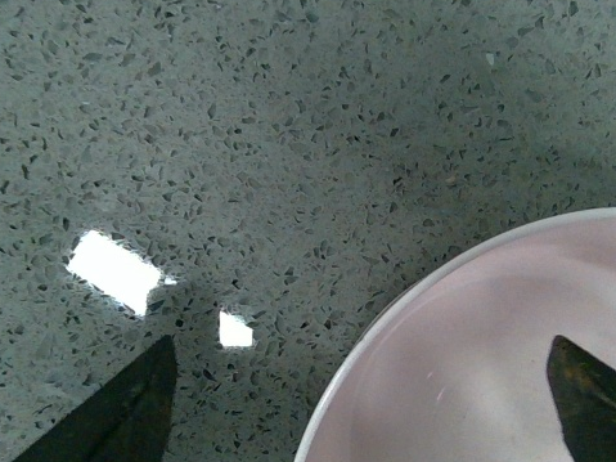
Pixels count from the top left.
In end-effector terms, how much left/right and up/down until the tool tip points at the plate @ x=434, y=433, in cm? No need to be exact. Format: JSON Positive means right and up. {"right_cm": 2, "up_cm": -4}
